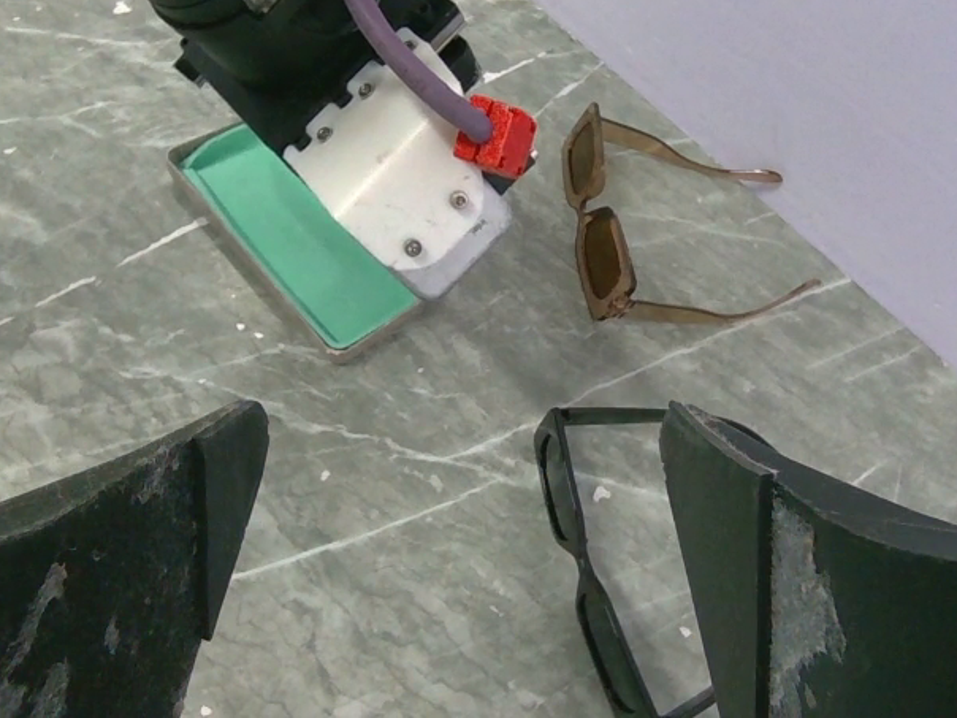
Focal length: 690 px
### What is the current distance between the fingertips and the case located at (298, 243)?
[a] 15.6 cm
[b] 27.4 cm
b

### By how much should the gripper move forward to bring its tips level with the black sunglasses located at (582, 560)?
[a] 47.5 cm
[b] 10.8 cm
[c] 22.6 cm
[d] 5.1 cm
d

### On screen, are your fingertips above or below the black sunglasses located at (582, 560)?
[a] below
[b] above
b

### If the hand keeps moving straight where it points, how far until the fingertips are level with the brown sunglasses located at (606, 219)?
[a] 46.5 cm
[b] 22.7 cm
b

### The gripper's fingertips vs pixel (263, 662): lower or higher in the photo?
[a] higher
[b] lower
a

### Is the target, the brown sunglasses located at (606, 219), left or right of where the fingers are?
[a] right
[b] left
a

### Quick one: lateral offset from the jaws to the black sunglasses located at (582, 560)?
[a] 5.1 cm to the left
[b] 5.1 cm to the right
b

